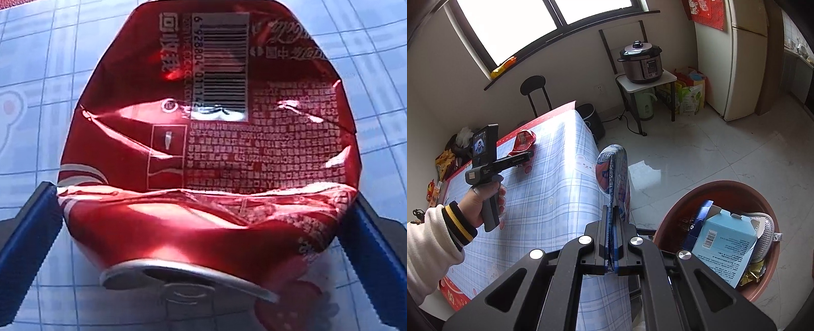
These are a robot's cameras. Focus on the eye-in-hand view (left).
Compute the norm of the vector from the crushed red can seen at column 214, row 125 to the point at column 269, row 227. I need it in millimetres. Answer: about 38 millimetres
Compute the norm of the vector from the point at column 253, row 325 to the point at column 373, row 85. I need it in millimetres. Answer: about 114 millimetres
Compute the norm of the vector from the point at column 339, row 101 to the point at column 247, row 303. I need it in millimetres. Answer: about 76 millimetres
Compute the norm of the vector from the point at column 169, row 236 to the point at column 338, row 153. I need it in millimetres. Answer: about 55 millimetres
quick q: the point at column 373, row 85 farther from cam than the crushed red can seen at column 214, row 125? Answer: yes
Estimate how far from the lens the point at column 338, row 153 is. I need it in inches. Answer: about 4.0 inches
